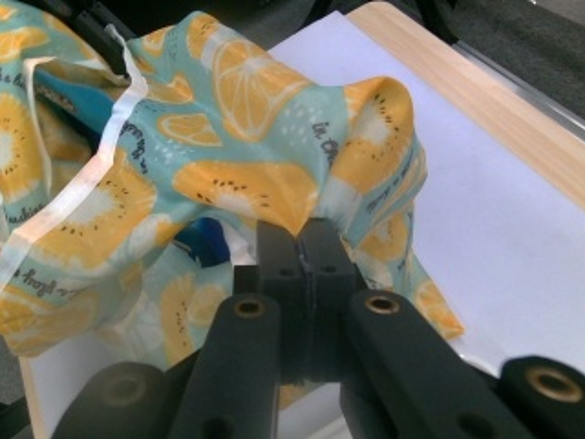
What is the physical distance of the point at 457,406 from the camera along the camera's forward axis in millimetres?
52

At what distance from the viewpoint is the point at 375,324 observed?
0.223 feet

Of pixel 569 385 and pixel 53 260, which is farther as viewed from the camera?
pixel 53 260

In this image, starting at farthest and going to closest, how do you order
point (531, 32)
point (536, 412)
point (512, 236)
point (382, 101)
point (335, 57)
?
point (531, 32), point (335, 57), point (512, 236), point (382, 101), point (536, 412)

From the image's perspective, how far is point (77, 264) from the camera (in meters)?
0.127

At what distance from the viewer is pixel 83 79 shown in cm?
16.6

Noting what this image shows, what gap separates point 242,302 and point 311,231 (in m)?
0.034

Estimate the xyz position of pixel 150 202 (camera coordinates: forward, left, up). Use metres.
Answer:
(0.138, 0.050, 0.006)

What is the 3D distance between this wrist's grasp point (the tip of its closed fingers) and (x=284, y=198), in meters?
0.013

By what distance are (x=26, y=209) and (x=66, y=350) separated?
27.7cm

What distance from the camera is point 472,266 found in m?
0.354

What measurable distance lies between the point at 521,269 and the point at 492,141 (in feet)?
0.437

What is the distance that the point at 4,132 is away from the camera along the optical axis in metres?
0.143

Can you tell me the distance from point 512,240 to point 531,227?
0.021m

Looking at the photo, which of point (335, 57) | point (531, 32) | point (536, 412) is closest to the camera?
point (536, 412)

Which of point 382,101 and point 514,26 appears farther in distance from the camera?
point 514,26

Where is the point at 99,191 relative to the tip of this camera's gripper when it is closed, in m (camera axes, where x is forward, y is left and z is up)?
(0.022, 0.067, 0.016)

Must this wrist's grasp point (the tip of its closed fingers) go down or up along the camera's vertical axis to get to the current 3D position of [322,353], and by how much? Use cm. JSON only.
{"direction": "down", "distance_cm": 2.2}

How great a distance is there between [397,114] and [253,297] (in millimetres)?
73

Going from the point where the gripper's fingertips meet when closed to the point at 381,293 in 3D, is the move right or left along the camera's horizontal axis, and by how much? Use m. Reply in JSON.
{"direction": "right", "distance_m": 0.019}

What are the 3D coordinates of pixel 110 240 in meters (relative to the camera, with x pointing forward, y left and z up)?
(0.132, 0.063, -0.007)

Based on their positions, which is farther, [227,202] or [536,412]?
[227,202]

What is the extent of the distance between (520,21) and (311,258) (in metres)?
1.589

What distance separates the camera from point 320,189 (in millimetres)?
115

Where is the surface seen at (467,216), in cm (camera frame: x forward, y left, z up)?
(37.5, -15.7, 0.3)

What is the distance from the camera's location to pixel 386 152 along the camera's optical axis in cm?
11.9

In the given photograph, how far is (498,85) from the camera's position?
45.6cm
